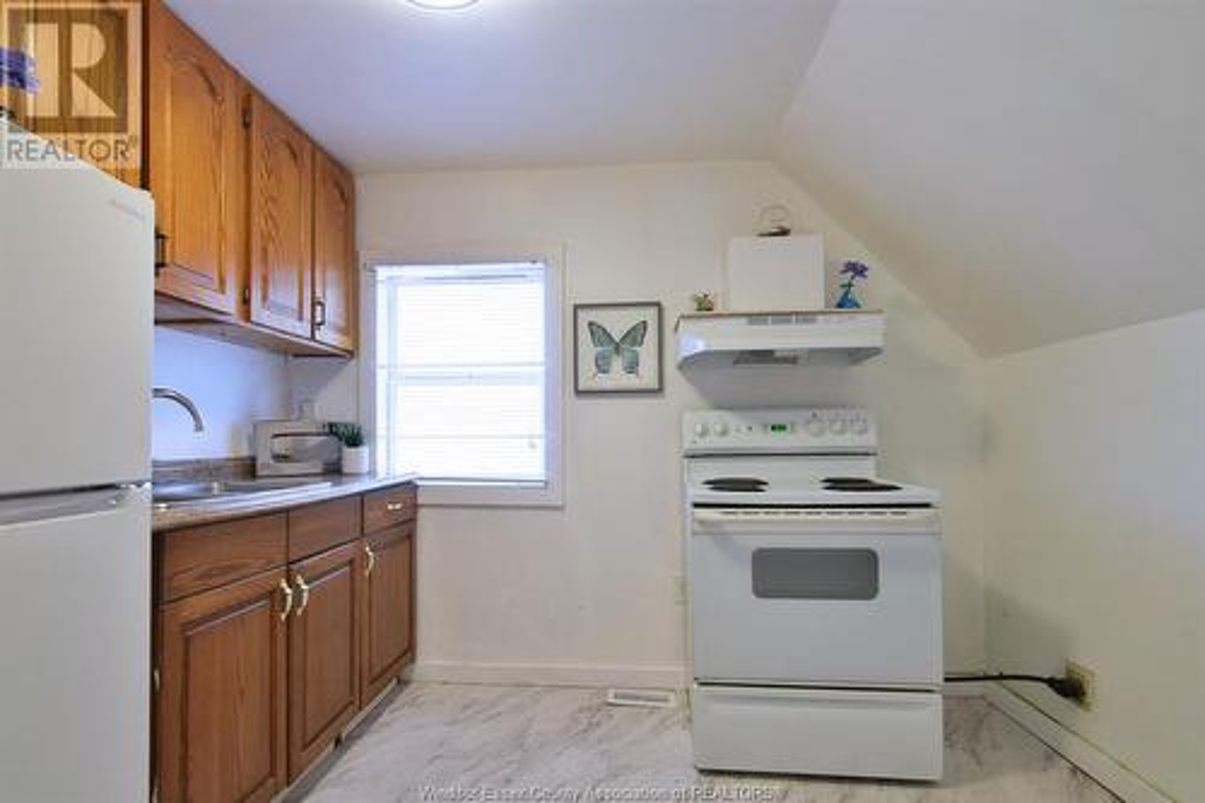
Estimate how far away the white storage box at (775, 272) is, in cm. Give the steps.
Endpoints: (726, 272), (825, 272)
True span: about 35.8 cm
Span in pixels = 825 - 726 = 99 px
Focal length: about 610 px
Distance from the camera = focal length * true span / span in pixels = 610 * 35.8 / 99 = 220.6 cm
